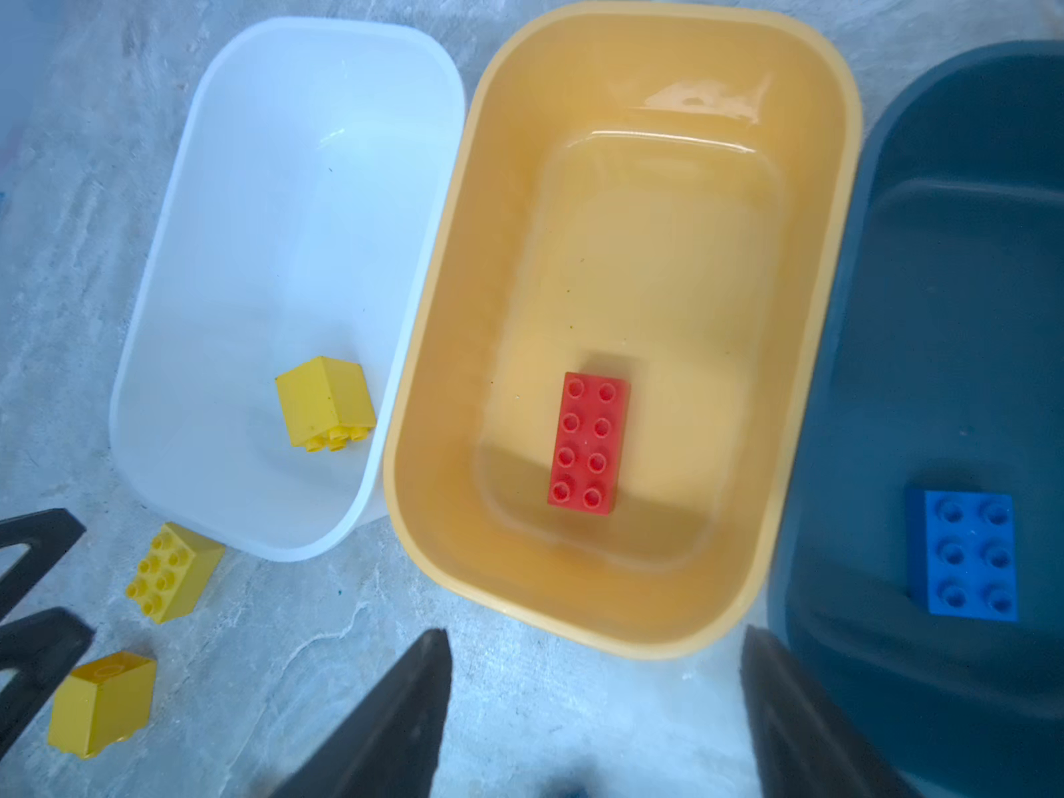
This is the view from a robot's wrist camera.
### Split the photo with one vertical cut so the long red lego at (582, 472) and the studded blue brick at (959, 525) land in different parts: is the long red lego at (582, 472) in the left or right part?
Left.

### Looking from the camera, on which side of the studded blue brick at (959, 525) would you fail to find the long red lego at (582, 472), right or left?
Right.

